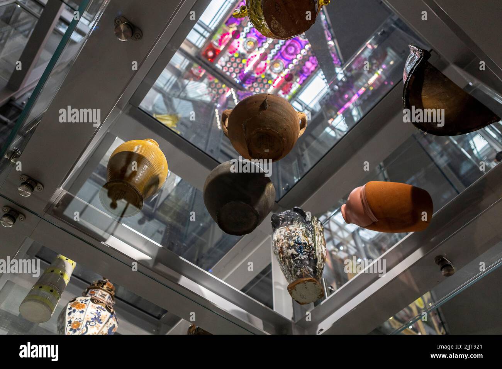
To grasp the orange terracotta jar at (388,207), what opening width is needed? Roughly is fine. Tell me briefly.
It measures about 11 cm.
Across, is the yellow glazed jug bigger than 20 cm? Yes or no?
No.
Find the real distance, not the image one, between the yellow glazed jug at (133,176) and the blue and white painted vase at (90,312). Roughly is fine. Tell me briefly.
approx 42 cm
How wide does the hand have to open to take the hanging pottery at (299,253)? Roughly is fine. Tell me briefly.
Roughly 12 cm.
Find the distance between the hanging pottery at (299,253) and the orange terracotta jar at (388,207). Roughly is fine. Tell me briefly.
approx 24 cm
How long would the orange terracotta jar at (388,207) be if I held it up to a ruler? Roughly is fine. Tell me briefly.
About 20 cm, I think.
